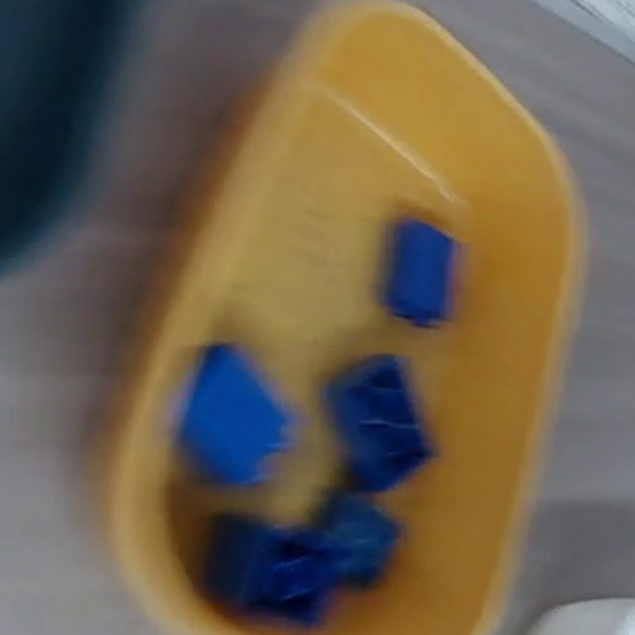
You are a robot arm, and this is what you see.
**In standard pixel coordinates, does the larger blue lego @ (371,404) have a smaller x-coordinate than the small blue lego @ (235,423)?**
no

**Does a tool sliding straight from the larger blue lego @ (371,404) to the small blue lego @ (235,423) move toward the image's left edge?**
yes

